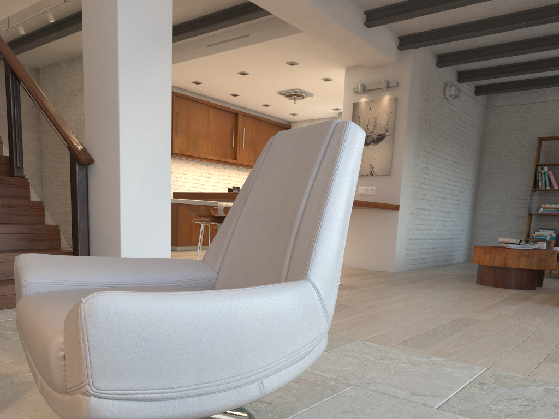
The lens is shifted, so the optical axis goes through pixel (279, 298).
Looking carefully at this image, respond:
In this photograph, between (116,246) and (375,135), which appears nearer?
(116,246)

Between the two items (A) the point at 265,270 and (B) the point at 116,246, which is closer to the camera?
(A) the point at 265,270

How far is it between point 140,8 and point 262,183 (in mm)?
2375

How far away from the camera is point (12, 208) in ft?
12.5

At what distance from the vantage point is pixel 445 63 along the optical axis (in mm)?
6658

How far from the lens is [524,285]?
5.33 m

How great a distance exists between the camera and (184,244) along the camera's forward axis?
28.2 ft

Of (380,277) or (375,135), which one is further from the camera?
(375,135)

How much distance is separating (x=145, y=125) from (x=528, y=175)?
291 inches

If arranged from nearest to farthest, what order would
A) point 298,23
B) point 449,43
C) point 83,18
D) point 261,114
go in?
point 83,18 < point 298,23 < point 449,43 < point 261,114

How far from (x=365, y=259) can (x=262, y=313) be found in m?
5.93

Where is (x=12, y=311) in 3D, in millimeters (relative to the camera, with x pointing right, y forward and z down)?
(-1750, 3117, 86)

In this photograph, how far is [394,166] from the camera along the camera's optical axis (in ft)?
21.1

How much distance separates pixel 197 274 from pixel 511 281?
15.2 ft

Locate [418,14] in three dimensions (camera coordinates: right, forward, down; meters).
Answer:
(1.49, 5.12, -3.05)

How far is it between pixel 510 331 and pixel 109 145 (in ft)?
9.95

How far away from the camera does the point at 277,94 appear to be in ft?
27.5

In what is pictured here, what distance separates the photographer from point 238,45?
614 cm

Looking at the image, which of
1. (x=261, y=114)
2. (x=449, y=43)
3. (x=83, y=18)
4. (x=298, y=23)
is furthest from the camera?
(x=261, y=114)

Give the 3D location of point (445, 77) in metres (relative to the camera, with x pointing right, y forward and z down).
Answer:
(2.47, 7.07, -3.28)

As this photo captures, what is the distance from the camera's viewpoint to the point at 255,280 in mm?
1586

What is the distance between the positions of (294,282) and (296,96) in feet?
25.2

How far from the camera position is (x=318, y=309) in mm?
1334
